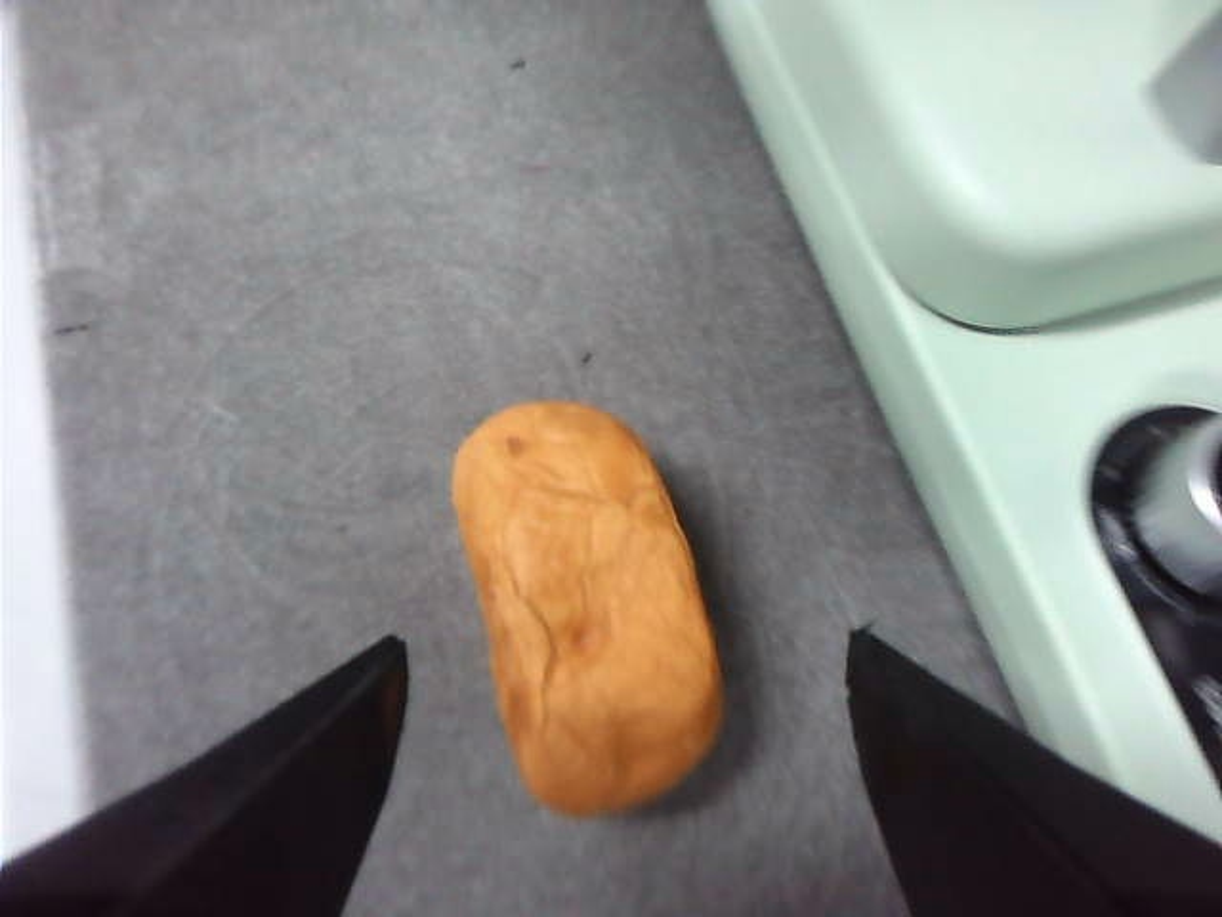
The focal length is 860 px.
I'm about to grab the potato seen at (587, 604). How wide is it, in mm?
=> 45 mm
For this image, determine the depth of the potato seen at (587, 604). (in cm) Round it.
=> 17 cm
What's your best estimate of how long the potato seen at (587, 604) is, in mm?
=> 89 mm
